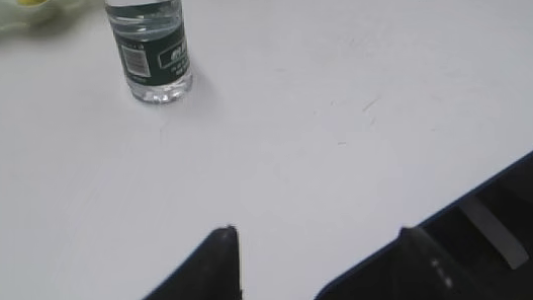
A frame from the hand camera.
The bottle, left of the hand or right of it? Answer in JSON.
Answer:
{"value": "left"}
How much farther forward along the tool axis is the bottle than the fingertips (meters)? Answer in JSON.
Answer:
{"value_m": 0.293}
